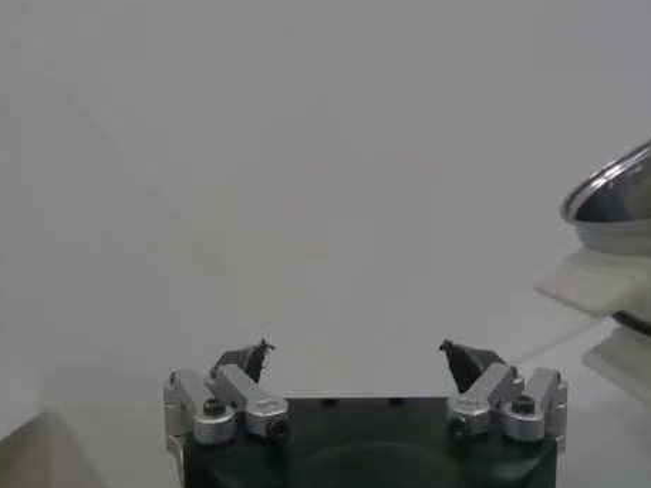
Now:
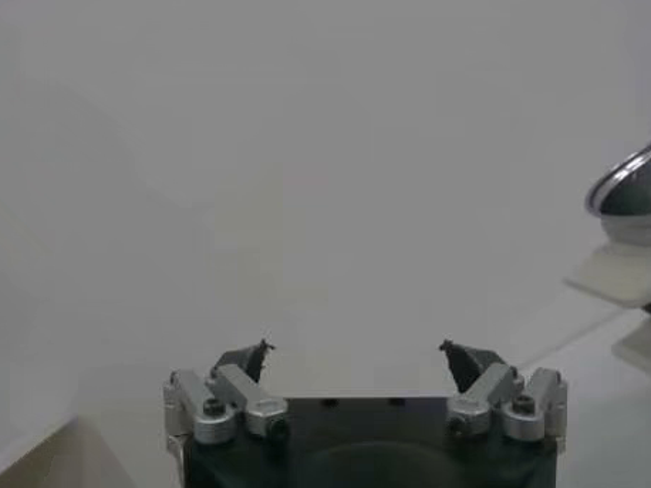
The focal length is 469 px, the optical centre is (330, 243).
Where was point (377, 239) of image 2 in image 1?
[357, 240]
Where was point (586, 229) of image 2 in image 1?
[562, 236]
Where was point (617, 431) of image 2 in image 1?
[589, 441]
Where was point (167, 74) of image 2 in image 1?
[147, 65]
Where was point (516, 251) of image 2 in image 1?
[496, 256]
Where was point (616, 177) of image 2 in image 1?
[593, 184]
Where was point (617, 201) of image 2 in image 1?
[592, 208]
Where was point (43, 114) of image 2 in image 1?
[19, 101]
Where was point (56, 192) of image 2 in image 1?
[30, 181]
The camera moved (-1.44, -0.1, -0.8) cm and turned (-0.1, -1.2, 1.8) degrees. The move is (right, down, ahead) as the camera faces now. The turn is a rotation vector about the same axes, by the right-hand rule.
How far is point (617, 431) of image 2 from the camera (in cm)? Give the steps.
In image 1: (589, 441)
Lens distortion: small
Corrected for the turn = (589, 441) rotated by (0.1, 1.2, -1.8) degrees = (608, 434)
Shift in x = 608 - 617 = -9 px, too small to triangulate
Estimated depth ≈ 44.7 cm
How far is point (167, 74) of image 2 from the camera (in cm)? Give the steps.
In image 1: (147, 65)
Lens distortion: small
Corrected for the turn = (147, 65) rotated by (0.1, 1.2, -1.8) degrees = (153, 71)
Shift in x = 153 - 167 = -14 px
Pixels from centre = 153 - 330 = -177 px
Depth = (focal length · move right - pixels from centre · move ahead) / shift = (469 · (-1.44) - (-177) · (-0.8)) / (-14) = (-675.36 - 141.6) / (-14) = -816.96 / (-14) = 58.4 cm
